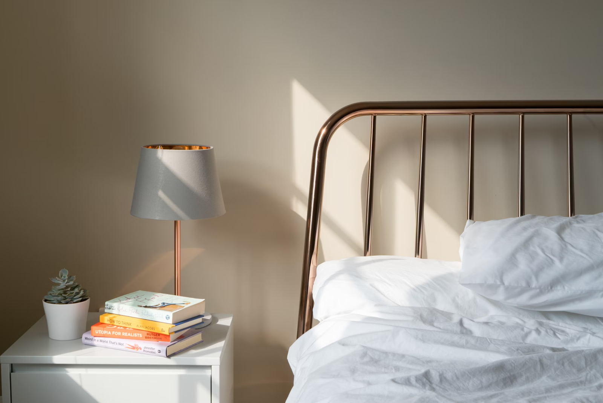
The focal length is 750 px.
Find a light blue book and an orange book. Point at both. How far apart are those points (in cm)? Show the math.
Light blue book: pixel (155, 306), depth ≈ 169.3 cm
Orange book: pixel (128, 333), depth ≈ 166.7 cm
Offset across the image ≈ 7.8 cm
Depth offset = 169.3 − 166.7 = 2.6 cm
Total distance = √(offset across the image² + depth offset²) = √(7.8² + 2.6²) = 8.2 cm
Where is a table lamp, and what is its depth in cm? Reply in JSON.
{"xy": [176, 189], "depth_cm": 171.1}
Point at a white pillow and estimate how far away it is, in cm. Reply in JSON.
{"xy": [409, 289], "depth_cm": 161.6}
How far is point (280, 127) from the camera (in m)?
1.978
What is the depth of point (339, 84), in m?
1.969
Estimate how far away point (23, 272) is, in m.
1.981
